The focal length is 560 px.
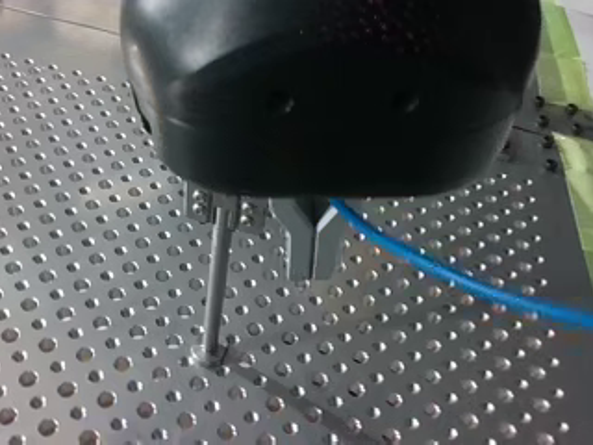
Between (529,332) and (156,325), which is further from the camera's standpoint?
(529,332)

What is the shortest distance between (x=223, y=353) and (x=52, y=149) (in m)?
0.195

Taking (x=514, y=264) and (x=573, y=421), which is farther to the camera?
(x=514, y=264)

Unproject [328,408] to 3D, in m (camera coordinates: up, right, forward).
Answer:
(-0.095, 0.016, 0.285)

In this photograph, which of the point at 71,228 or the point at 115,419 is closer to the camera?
the point at 115,419

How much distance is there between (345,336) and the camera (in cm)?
31.8

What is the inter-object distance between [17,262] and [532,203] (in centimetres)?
35.2

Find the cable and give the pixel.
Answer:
[471, 284]

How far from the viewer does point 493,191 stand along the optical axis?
425 mm

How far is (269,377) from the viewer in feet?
0.956

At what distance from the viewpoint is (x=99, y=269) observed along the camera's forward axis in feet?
1.047

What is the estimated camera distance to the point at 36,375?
0.888ft

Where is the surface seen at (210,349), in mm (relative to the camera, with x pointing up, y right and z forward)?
(-65, -44, 286)

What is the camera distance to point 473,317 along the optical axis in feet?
1.121

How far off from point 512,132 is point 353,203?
0.586ft

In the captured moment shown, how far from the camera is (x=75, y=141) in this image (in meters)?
0.388

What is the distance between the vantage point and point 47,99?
0.414 m
